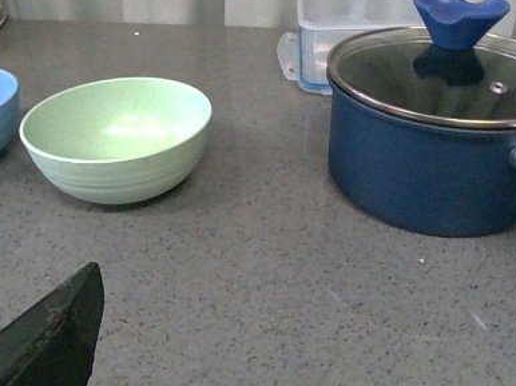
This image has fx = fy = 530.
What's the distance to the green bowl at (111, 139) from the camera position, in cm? The depth is 42.8 centimetres.
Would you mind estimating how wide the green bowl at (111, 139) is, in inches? 4.8 inches, roughly.
